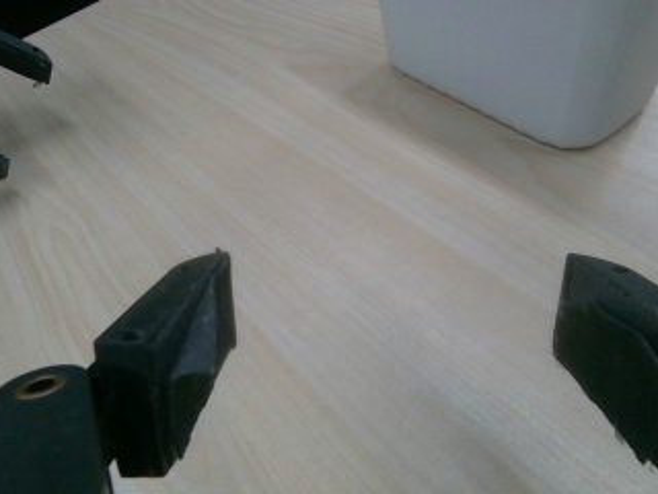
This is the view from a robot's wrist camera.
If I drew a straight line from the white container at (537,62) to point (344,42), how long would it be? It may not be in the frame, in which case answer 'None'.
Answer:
0.161 metres.
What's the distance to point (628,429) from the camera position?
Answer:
0.073 metres.
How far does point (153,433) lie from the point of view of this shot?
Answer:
0.068 metres.
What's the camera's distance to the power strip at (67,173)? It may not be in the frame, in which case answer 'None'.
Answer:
None
